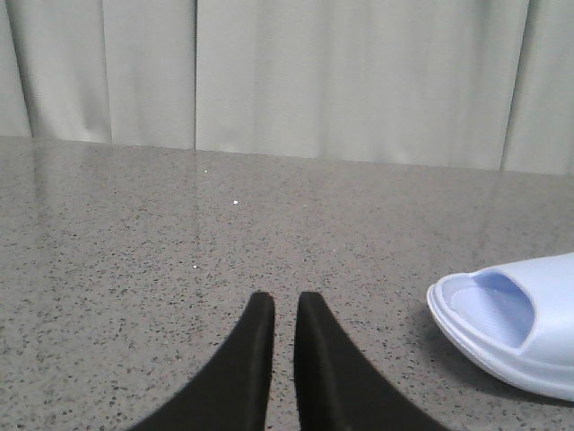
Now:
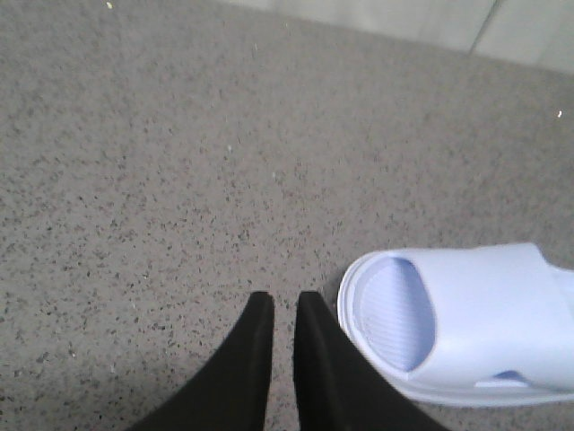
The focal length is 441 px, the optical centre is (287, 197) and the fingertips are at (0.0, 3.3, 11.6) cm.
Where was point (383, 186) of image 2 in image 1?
[449, 250]
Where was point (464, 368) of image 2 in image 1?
out of view
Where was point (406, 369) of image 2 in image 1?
[513, 345]
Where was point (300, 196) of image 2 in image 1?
[371, 257]
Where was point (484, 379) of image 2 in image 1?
out of view
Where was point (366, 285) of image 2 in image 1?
[453, 294]
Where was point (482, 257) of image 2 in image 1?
[570, 258]
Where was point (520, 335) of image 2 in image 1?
out of view
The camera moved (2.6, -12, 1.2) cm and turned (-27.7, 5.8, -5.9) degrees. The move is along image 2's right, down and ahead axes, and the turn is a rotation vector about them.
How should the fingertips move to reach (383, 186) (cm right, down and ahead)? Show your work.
Match in image 1: (449, 250)
Lens distortion: small
With the camera's turn undone = (449, 250) rotated by (27.7, -5.8, 5.9) degrees = (411, 46)
Disparity in y = 46 − 186 = -140 px
Pixels from centre = 46 − 197 = -151 px
Depth = (focal length × move down − pixels from centre × move ahead) ÷ disparity = (441 × (-12) − (-151) × 1.2) ÷ (-140) = (-5292 − (-181.2)) ÷ (-140) = -5110.8 ÷ (-140) = 36.5 cm
Right of the camera = (x − centre x) × depth ÷ focal length = (383 − 287) × 36.5 ÷ 441 = 7.9 cm
Down from the camera = (y − centre y) × depth ÷ focal length = (186 − 197) × 36.5 ÷ 441 = -0.9 cm
Offset = (right, down, depth) − fingertips = (7.9, -0.9, 36.5) − (0.0, 3.3, 11.6) = (7.9, -4.2, 24.9) cm
Between the fingers? no
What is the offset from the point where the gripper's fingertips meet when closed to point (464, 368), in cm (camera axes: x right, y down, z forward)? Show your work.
Match in image 1: out of view, so can't triangulate
Depth ≈ 23.3 cm
Right of the camera ≈ 9.2 cm
Down from the camera ≈ 8.9 cm
Offset = (right, down, depth) − fingertips = (9.2, 8.9, 23.3) − (0.0, 3.3, 11.6) = (9.2, 5.6, 11.7) cm
Between the fingers? no
